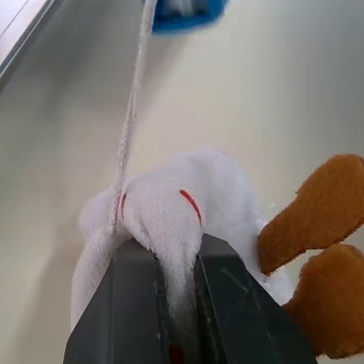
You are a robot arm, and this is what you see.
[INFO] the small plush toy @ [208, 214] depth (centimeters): 9.9
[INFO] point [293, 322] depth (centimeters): 7.2
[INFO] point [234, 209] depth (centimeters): 10.9
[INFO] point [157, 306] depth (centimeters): 6.5
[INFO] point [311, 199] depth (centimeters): 8.5
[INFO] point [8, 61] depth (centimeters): 18.9
